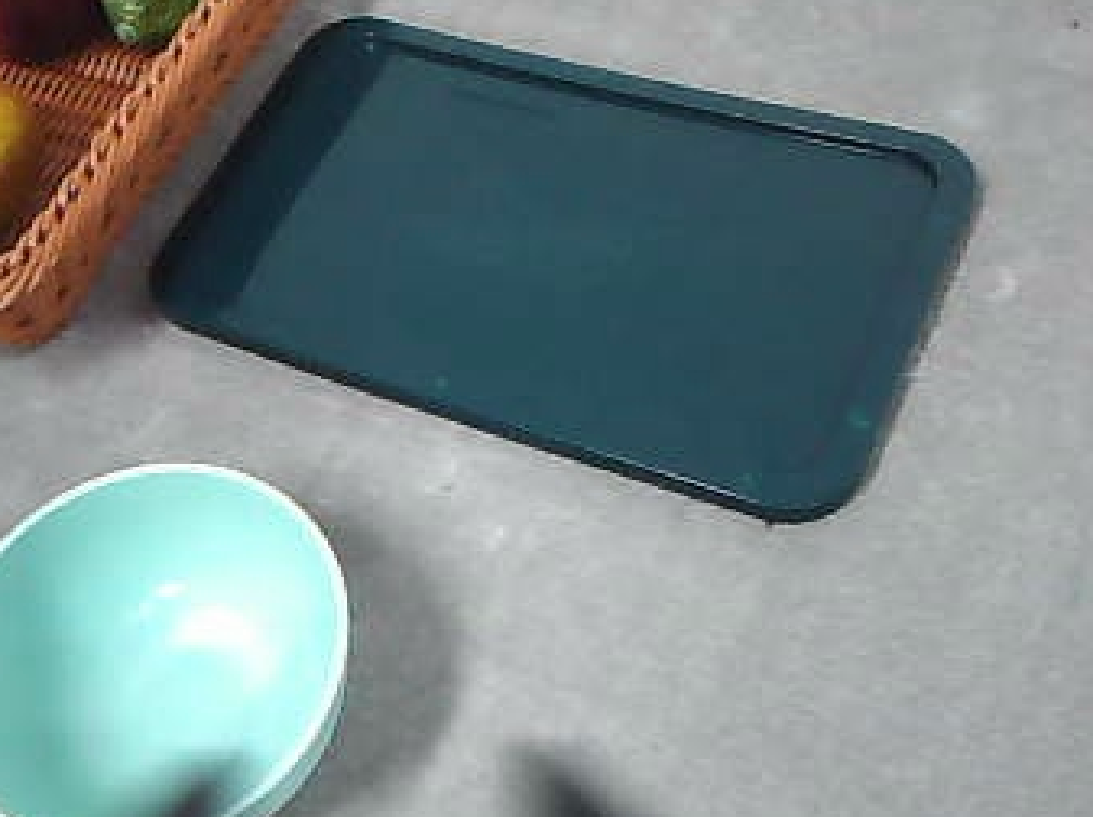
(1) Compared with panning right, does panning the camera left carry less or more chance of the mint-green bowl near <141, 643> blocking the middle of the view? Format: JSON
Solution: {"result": "more"}
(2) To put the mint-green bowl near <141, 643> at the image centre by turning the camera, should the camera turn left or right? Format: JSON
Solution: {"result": "left"}
